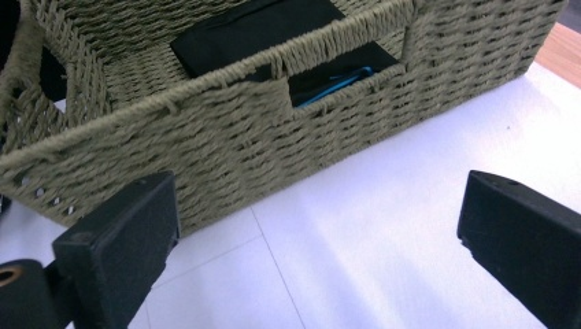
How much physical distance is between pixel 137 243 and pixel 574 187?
0.279 metres

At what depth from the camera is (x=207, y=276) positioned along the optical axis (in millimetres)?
208

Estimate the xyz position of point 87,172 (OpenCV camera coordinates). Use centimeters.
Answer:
(-10.1, 0.4, 14.7)

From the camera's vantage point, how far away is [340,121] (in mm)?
210

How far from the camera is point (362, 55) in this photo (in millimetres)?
283

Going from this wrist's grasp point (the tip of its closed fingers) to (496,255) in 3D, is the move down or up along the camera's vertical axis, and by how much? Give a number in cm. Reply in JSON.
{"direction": "down", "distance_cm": 1.8}

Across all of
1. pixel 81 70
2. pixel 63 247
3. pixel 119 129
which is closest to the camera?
pixel 63 247

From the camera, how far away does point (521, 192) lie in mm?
75

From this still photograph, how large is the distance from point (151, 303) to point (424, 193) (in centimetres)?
20.9

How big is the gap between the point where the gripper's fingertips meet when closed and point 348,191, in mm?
124

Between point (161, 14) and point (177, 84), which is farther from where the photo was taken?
point (161, 14)

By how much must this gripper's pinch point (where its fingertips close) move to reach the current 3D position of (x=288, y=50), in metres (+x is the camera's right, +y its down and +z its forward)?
(-0.010, -0.064, 0.037)

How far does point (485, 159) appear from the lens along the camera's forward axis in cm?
23.2

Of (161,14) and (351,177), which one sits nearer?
(351,177)

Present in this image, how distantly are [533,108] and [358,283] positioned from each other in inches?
8.41

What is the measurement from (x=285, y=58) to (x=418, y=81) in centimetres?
11.4

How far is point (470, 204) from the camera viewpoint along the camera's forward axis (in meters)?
0.087

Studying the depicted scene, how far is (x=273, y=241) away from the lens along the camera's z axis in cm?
21.6

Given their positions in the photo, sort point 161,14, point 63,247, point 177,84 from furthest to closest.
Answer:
point 161,14
point 177,84
point 63,247

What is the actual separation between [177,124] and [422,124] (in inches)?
7.95

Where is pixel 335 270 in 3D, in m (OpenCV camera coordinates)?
(0.030, 0.072, 0.200)

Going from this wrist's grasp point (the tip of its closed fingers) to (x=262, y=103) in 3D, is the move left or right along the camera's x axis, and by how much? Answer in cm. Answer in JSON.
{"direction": "left", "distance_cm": 2.4}

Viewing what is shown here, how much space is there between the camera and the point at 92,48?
33.2 centimetres

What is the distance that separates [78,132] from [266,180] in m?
0.116

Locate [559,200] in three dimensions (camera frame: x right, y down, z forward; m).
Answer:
(0.189, 0.026, 0.208)

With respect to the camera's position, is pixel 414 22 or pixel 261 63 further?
pixel 414 22

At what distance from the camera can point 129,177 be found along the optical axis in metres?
0.162
